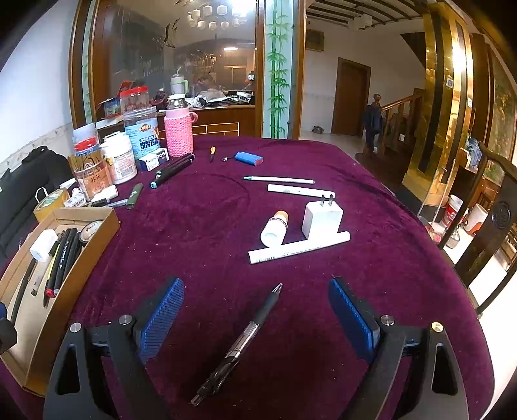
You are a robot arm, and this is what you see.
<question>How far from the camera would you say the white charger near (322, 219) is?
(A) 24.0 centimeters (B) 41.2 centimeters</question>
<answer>(A)</answer>
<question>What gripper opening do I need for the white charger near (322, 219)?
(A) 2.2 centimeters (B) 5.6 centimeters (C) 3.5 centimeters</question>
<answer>(B)</answer>
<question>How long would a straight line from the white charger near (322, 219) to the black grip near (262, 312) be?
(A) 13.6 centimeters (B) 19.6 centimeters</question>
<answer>(A)</answer>
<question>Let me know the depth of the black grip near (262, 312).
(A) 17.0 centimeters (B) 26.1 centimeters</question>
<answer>(A)</answer>
